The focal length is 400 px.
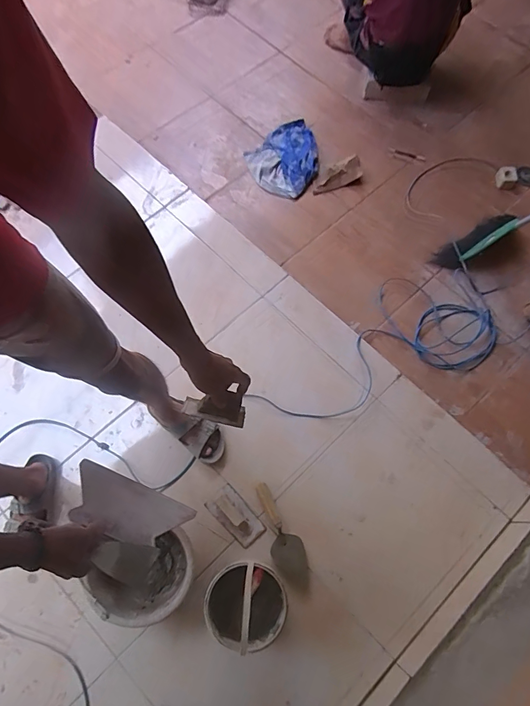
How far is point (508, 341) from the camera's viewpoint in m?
1.266

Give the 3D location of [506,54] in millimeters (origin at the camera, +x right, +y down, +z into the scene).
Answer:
(1065, -1277, 1967)

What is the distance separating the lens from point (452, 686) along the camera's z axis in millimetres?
664

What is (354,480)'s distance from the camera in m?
1.069

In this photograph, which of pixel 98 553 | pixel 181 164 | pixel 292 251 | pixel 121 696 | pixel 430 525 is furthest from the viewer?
pixel 181 164

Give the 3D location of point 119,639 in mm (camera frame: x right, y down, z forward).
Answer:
(-366, 726, 897)

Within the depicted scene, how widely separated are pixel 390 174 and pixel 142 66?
3.557 feet

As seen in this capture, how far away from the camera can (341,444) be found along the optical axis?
1108 millimetres

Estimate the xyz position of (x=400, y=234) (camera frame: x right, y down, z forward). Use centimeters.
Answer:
(47.3, -39.4, 145.9)

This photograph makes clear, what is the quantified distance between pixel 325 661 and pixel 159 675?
0.411 metres

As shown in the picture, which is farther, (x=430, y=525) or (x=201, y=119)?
(x=201, y=119)

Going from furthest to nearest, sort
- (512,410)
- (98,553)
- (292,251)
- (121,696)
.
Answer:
(292,251) > (512,410) > (121,696) > (98,553)

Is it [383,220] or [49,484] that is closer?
[49,484]

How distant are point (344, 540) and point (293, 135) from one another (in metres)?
1.427

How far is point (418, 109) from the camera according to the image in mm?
1644

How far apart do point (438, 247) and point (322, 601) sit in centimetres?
118.9

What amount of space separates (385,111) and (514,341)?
1.031 meters

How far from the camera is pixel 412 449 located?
109.7 cm

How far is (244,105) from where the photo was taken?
5.707 feet

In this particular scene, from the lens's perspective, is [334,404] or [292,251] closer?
[334,404]

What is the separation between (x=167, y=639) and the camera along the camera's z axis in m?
0.909

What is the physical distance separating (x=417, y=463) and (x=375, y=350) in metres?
0.364

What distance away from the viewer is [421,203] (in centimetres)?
152.5
